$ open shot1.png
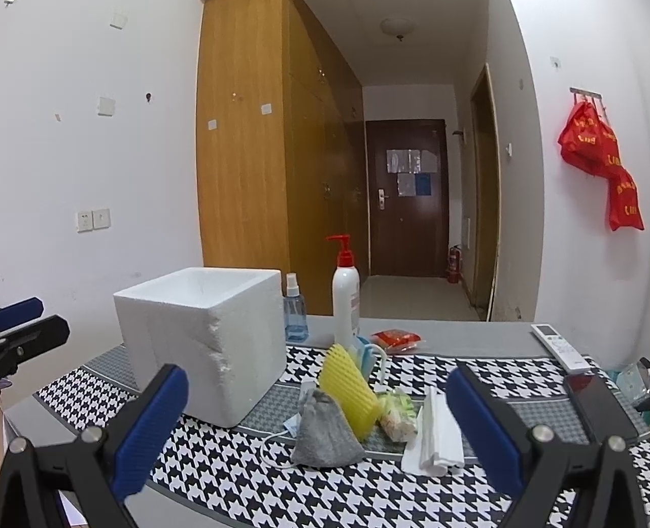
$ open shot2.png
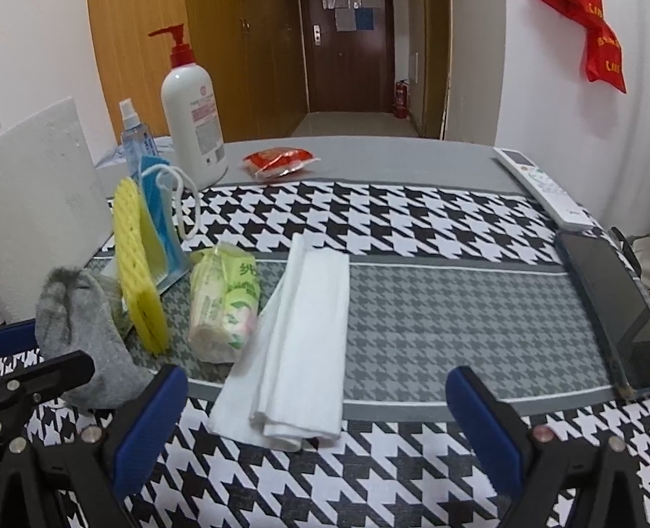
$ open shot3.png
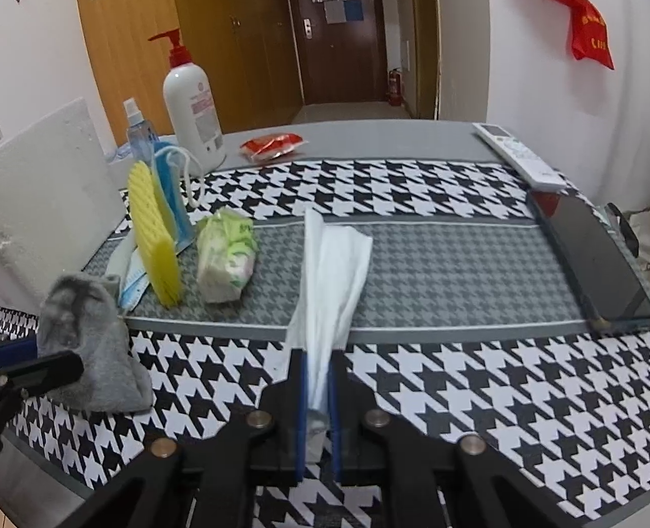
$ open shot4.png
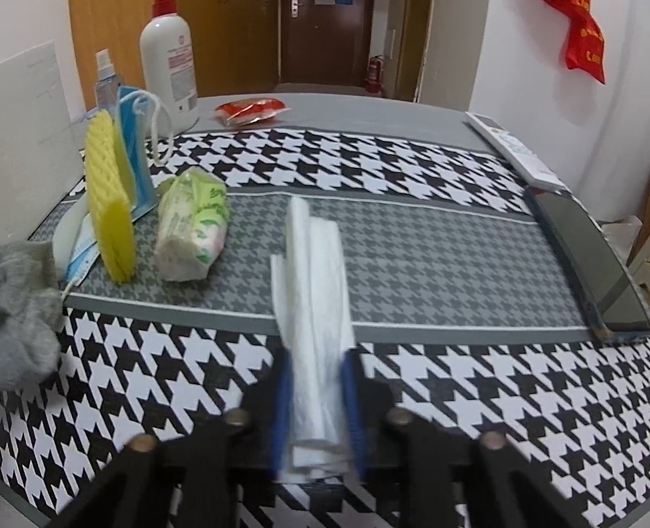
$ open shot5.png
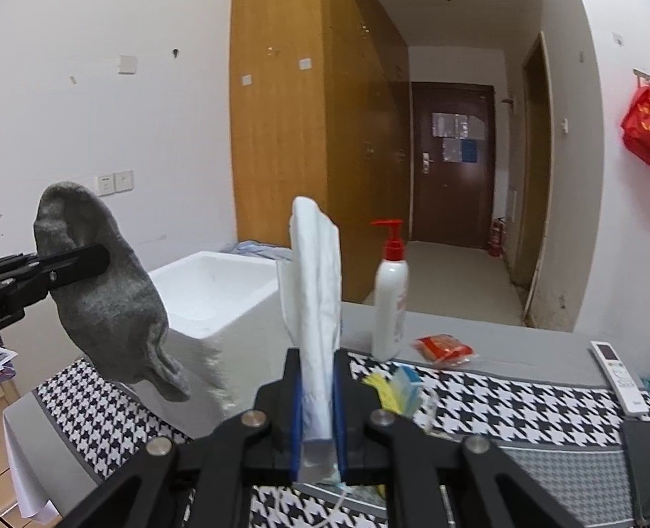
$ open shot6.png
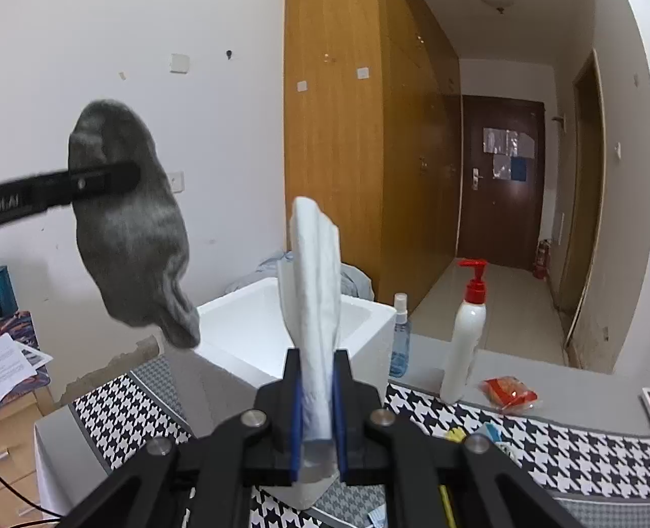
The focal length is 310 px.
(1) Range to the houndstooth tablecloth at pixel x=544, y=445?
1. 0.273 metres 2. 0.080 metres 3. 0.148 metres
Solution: 1.
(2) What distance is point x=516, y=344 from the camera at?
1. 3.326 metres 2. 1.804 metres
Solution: 2.
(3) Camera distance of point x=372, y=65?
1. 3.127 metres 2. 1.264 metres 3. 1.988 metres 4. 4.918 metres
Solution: 2.
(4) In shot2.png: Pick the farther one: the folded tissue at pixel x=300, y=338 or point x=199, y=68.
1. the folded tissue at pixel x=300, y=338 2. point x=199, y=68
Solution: 2.
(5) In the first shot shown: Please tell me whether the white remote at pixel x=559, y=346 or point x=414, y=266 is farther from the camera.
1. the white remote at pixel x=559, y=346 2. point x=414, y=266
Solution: 2.
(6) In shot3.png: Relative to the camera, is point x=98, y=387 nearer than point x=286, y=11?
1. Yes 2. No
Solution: 1.
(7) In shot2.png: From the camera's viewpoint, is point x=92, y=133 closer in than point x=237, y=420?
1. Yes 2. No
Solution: 2.
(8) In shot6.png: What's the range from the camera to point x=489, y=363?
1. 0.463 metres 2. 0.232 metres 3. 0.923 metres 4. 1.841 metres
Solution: 1.
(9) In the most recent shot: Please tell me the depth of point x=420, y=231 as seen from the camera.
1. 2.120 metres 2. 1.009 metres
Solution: 1.
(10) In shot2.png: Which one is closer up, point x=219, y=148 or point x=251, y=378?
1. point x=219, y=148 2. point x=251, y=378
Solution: 2.
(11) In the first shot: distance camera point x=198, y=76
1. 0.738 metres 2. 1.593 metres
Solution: 2.
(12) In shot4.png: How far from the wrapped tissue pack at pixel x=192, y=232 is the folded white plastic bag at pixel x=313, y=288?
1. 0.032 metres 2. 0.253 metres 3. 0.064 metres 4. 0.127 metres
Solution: 3.
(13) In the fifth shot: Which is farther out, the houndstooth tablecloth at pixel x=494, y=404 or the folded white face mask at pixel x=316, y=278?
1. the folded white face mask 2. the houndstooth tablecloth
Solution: 2.
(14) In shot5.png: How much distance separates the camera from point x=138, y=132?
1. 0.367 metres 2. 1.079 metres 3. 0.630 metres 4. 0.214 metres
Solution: 2.
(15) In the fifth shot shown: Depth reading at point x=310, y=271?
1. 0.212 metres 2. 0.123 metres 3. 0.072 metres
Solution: 2.
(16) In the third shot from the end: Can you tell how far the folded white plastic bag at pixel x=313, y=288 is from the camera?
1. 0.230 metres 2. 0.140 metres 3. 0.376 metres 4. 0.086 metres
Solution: 2.
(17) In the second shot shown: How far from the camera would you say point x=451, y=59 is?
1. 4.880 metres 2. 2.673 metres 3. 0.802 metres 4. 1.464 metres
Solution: 4.
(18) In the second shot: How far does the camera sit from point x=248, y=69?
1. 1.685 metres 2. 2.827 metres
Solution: 1.
